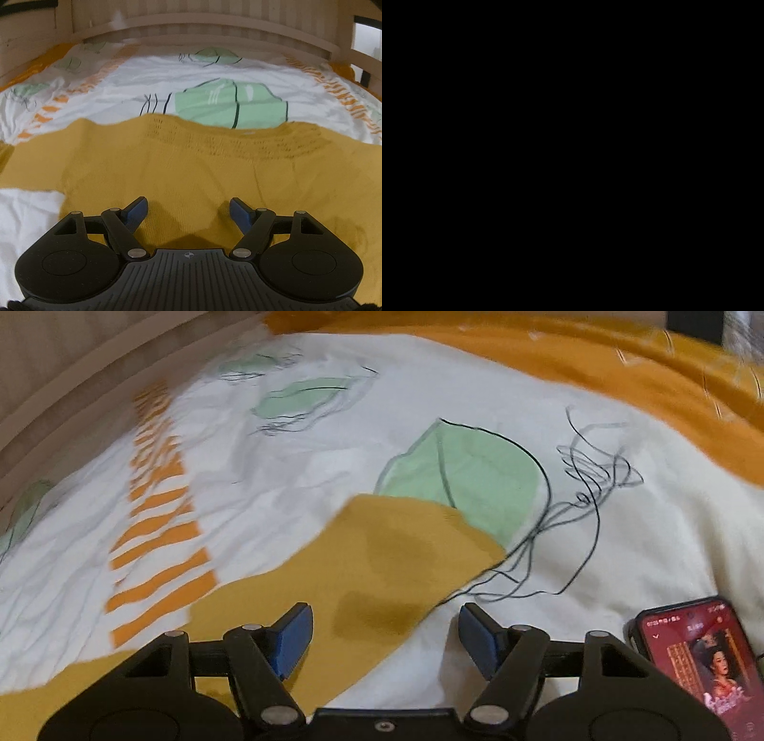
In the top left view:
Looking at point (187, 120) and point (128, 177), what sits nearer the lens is point (128, 177).
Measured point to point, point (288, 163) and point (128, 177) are 18.2 centimeters apart.
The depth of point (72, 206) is 14.3 centimeters.
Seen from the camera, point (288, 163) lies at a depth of 18.9 centimeters.
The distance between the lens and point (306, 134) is 23.1 centimeters.
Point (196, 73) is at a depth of 45.7 centimeters.
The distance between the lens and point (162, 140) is 22.8 centimeters.
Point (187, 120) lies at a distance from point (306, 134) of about 19.2 centimeters.
